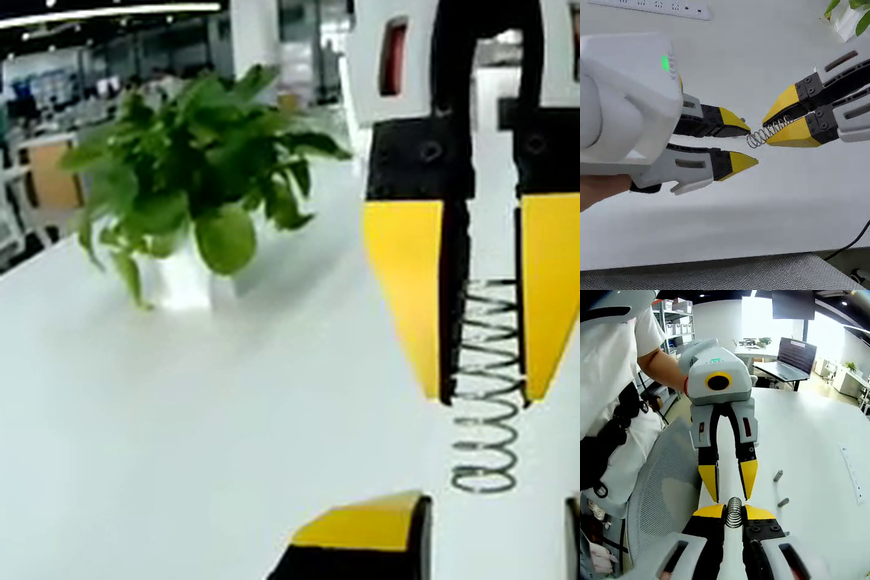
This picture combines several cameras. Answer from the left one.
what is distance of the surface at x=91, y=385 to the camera approximately 60.1 centimeters
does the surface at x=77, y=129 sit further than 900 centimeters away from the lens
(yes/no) no
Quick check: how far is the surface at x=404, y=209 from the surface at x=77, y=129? approximately 507.7 centimeters
